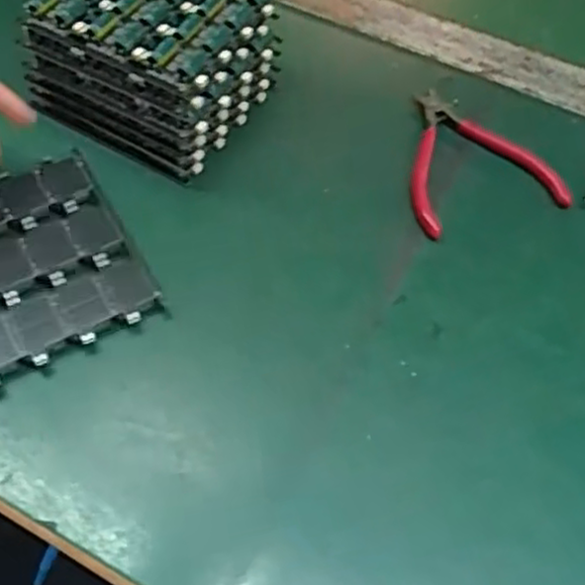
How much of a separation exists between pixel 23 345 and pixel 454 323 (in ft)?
0.745

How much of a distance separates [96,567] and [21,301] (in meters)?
0.140

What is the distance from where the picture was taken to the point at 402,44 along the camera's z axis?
534 mm

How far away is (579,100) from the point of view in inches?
20.22

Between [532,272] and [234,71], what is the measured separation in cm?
20.7

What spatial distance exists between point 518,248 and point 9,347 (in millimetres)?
285

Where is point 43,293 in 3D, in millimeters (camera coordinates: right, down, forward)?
(-133, 0, 382)

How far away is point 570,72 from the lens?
0.522m

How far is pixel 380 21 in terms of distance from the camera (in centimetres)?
53.5

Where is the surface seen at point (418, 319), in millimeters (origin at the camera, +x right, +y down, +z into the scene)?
(67, 14, 405)

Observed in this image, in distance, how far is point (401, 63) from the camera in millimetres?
519

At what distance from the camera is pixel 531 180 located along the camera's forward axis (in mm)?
465

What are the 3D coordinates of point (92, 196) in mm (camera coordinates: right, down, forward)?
(-117, -57, 418)

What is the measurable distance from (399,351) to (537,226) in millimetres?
124

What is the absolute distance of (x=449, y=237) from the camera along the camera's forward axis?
437 millimetres

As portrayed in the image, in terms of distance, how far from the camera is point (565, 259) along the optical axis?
0.432 meters

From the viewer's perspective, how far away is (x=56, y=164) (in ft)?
1.403

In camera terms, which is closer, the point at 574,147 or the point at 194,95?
the point at 194,95

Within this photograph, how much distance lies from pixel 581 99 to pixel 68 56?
1.125 ft
